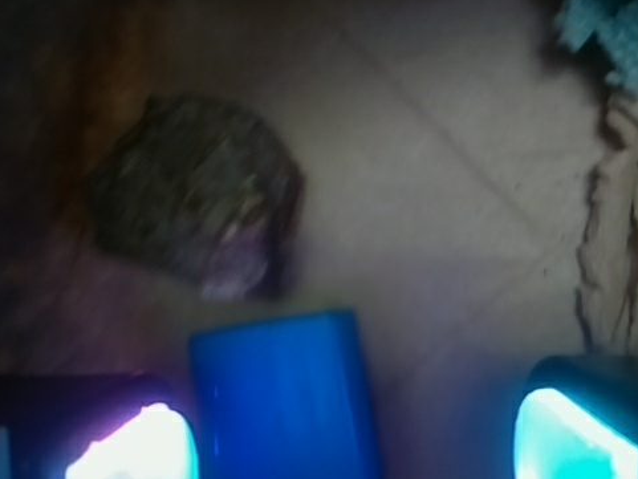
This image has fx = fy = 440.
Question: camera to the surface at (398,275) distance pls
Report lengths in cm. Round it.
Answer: Around 11 centimeters.

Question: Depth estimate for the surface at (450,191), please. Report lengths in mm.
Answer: That's 110 millimeters.

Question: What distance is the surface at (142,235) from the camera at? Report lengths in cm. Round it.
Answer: 11 centimeters.

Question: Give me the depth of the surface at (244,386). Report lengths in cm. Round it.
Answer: Roughly 10 centimeters.

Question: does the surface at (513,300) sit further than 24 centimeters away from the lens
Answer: no

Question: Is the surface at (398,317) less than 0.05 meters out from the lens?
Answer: no

